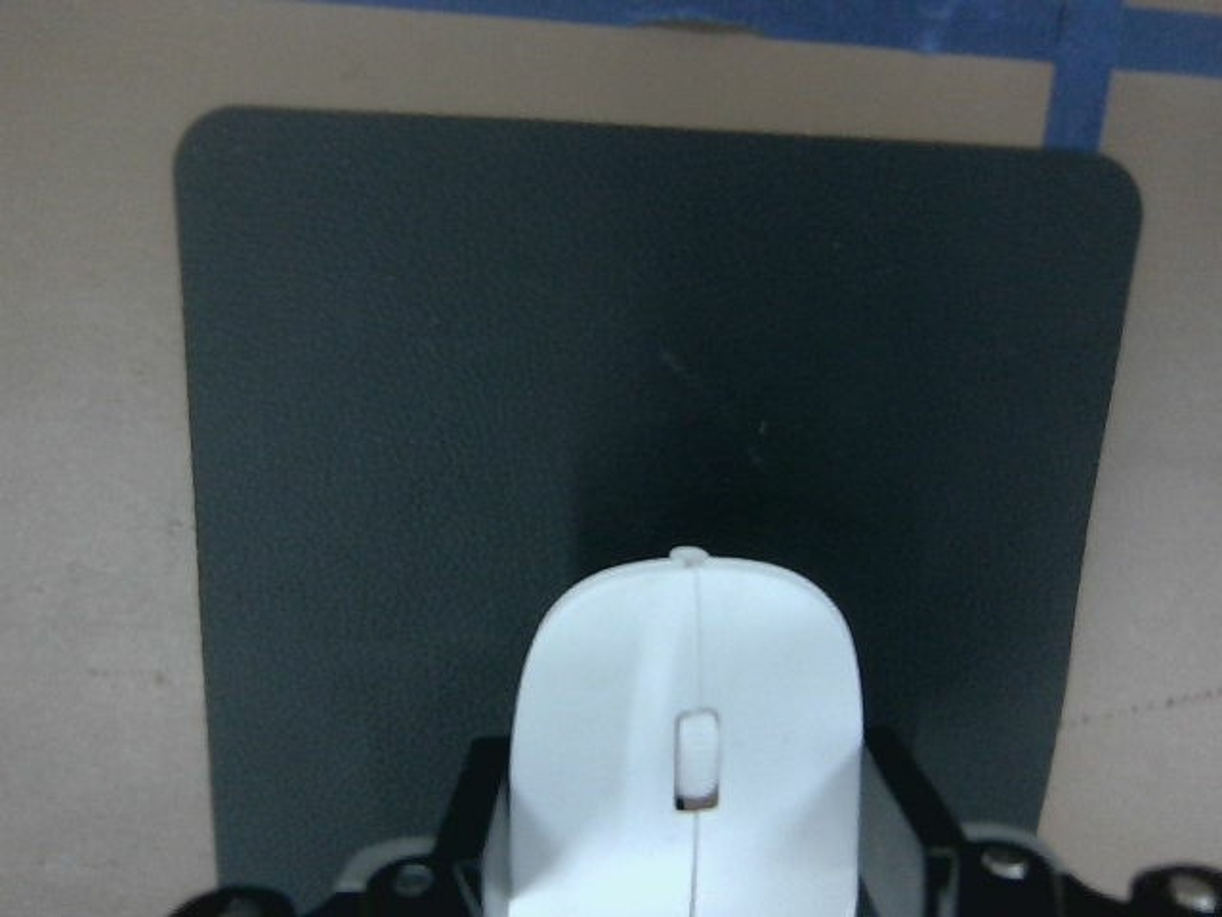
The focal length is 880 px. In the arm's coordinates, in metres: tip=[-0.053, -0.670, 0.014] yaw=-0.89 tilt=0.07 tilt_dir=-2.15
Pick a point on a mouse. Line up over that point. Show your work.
Mouse: pixel (684, 782)
Spot straight below the gripper: (682, 784)
Offset right in the image ≈ -0.001 m
Offset up in the image ≈ 0.013 m
Image right, in the arm's axes = (cos(yaw), sin(yaw)) = (cos(-0.89), sin(-0.89)) = (0.629, -0.777)
Image up, in the arm's axes = (-sin(yaw), cos(yaw)) = (0.777, 0.629)
Move = offset right · image right + offset up · image up = -0.001 · (0.629, -0.777) + 0.013 · (0.777, 0.629) = (0.009, 0.009) m
Goal = tip + move = (-0.053, -0.670) + (0.009, 0.009) = (-0.044, -0.661) m
Length of the move = √(0.009² + 0.009²) = 0.013 m
Lined up before moving (within 0.02 m)? 0.013 < 0.02, so yes
